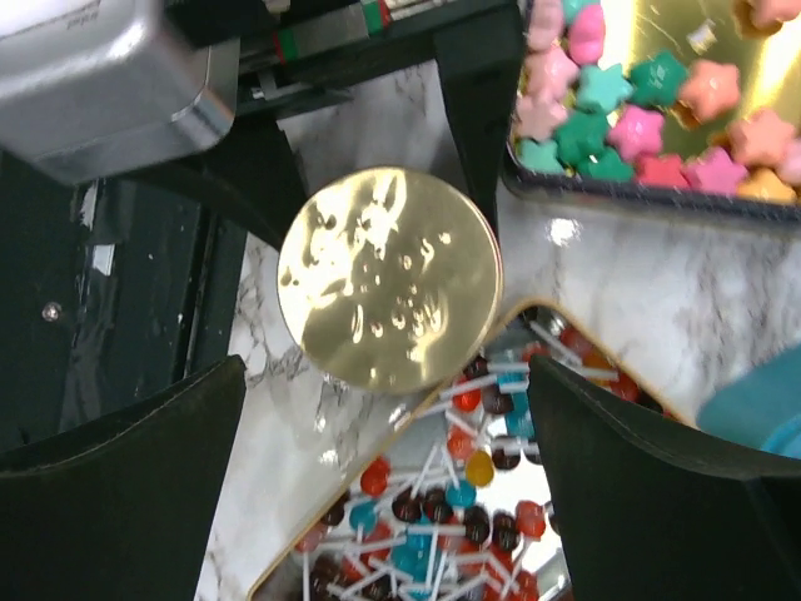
- required jaw opening for the round gold disc-shaped tin at (391, 281): 3.2 inches
- the round gold disc-shaped tin at (391, 281) camera range: 7.0 inches
